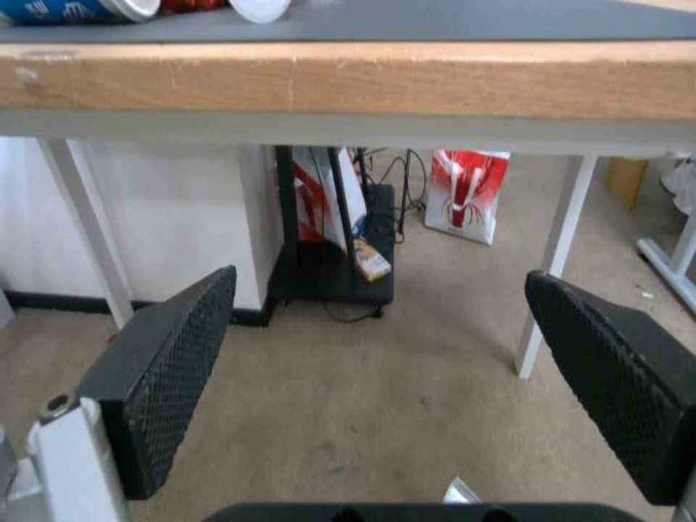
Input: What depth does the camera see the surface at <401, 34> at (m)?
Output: Around 0.192 m
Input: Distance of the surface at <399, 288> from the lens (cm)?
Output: Around 124.6 cm
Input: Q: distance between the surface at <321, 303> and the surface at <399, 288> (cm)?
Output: Around 28.0 cm
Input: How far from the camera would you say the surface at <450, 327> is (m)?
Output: Around 1.112 m
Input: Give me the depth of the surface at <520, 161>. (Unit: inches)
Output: Around 80.0 in
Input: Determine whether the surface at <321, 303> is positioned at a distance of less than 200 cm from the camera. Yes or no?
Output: Yes
